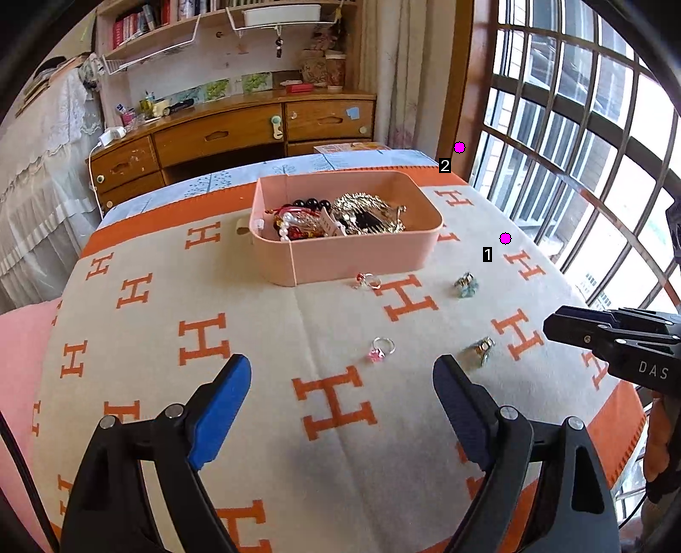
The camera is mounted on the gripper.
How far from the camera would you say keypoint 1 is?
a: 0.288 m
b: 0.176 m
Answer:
a
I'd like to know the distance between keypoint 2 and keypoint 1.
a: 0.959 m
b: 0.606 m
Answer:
b
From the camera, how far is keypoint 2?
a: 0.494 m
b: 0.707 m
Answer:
b
